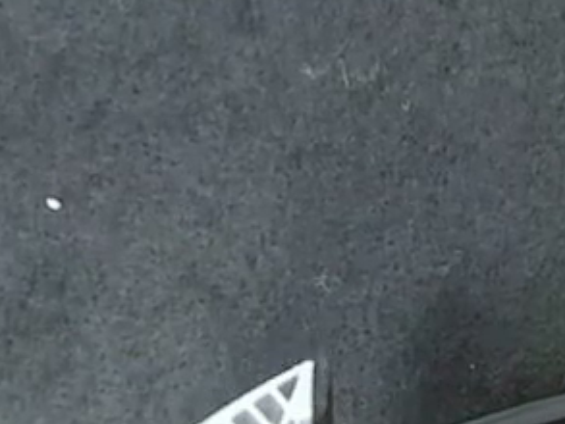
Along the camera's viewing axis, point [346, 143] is 6.1 in out.
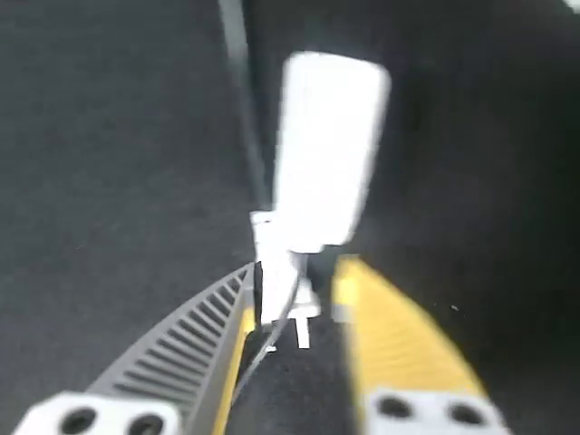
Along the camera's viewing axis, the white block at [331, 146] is 4.3 in out.
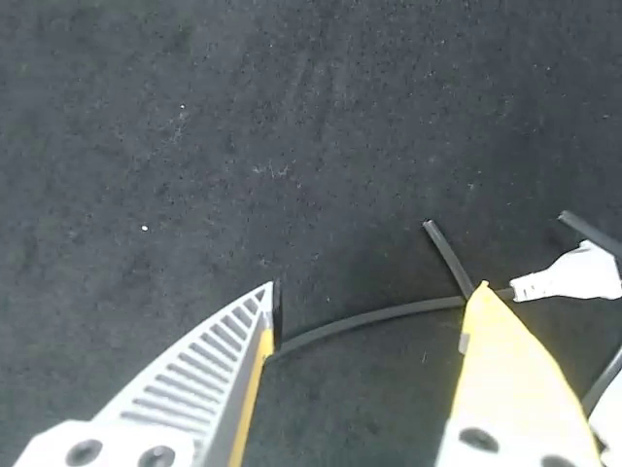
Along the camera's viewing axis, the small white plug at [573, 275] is 6.8 in out.
